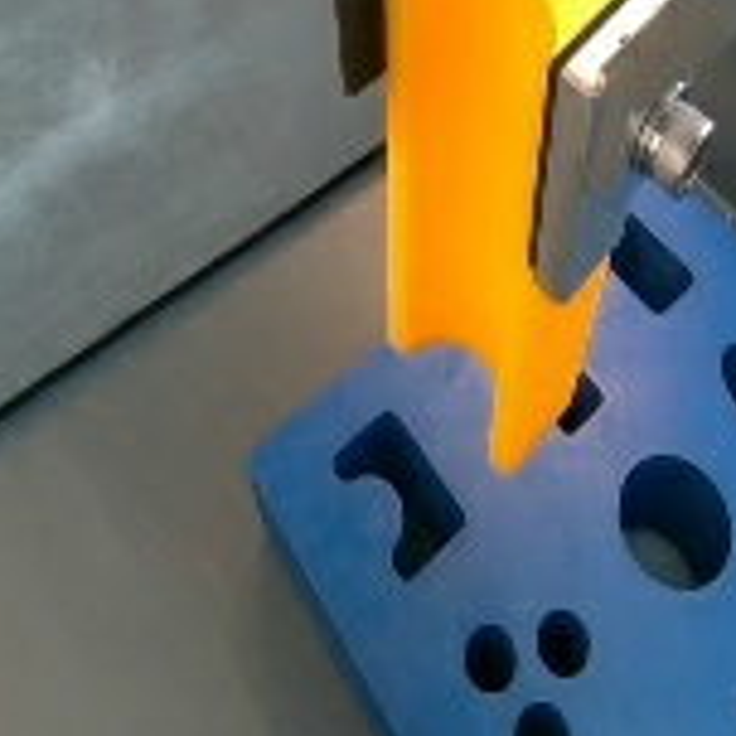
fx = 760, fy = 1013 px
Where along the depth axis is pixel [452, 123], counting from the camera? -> Estimated at 16.1cm.
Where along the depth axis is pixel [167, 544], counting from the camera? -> Estimated at 35.2cm.
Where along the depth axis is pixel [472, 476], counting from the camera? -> Estimated at 30.0cm.
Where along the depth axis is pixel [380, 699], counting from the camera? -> Estimated at 26.6cm.
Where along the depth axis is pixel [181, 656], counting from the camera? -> Estimated at 32.9cm.
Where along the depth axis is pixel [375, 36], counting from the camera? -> Estimated at 15.5cm.
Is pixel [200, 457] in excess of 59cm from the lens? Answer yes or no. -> no
